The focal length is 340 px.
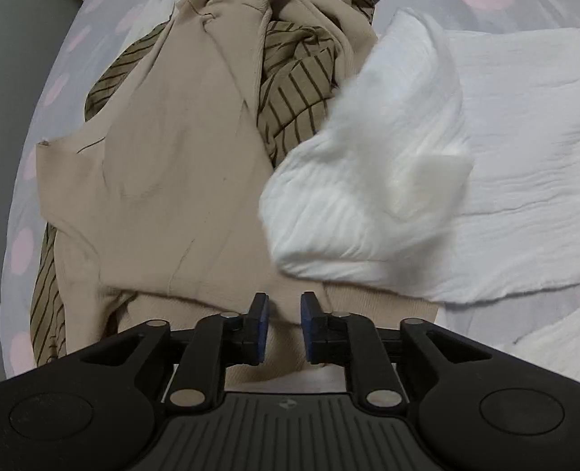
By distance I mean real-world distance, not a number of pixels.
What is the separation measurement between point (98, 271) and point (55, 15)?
1.830 metres

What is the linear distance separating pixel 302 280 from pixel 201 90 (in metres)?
0.156

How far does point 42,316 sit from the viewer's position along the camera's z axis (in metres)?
0.272

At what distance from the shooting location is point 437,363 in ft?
0.229

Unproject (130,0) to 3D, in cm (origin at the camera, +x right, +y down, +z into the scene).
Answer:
(-30.4, -44.3, 47.1)

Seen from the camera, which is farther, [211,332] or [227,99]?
[227,99]

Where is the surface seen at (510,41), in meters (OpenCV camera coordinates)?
(0.217, -0.186, 0.236)

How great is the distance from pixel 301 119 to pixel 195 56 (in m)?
0.111

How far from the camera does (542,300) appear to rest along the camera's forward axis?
0.612 feet

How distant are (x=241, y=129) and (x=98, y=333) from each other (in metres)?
0.164

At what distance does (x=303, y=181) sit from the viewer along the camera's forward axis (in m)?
0.178

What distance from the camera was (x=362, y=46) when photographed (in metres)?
0.227

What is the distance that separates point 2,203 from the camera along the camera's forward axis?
3.147ft

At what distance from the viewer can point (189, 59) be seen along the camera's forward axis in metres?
0.240

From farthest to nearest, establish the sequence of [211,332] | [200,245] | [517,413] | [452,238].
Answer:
[452,238]
[200,245]
[211,332]
[517,413]

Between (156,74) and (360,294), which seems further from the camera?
(156,74)

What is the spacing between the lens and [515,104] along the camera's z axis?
0.222 metres

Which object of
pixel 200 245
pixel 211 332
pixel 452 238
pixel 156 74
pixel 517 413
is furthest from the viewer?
pixel 156 74

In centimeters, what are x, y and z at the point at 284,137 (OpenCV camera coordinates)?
(-0.4, -6.6, 22.0)

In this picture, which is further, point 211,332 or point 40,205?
point 40,205

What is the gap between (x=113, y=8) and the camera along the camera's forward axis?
0.484 metres

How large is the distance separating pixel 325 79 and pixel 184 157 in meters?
0.110

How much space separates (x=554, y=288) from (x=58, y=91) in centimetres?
71.0
